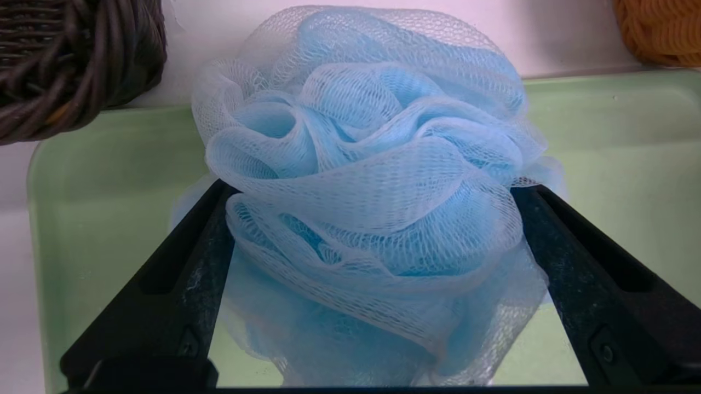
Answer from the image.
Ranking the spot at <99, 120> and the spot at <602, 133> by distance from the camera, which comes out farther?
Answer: Farther: the spot at <602, 133>
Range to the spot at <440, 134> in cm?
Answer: Roughly 9.4 cm from the viewpoint.
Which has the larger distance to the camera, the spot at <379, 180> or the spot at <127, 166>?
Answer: Probably the spot at <127, 166>.
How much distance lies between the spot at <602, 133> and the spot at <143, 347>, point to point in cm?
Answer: Estimated: 25.0 cm.
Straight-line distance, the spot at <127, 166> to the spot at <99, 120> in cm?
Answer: Around 2.7 cm.
